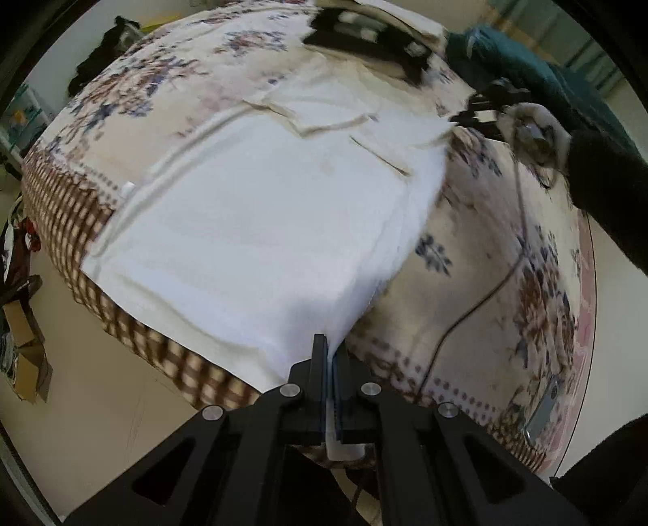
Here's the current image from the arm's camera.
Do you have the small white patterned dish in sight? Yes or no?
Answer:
No
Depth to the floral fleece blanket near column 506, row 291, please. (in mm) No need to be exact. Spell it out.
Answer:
Three hundred forty-nine millimetres
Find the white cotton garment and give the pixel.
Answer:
column 259, row 211
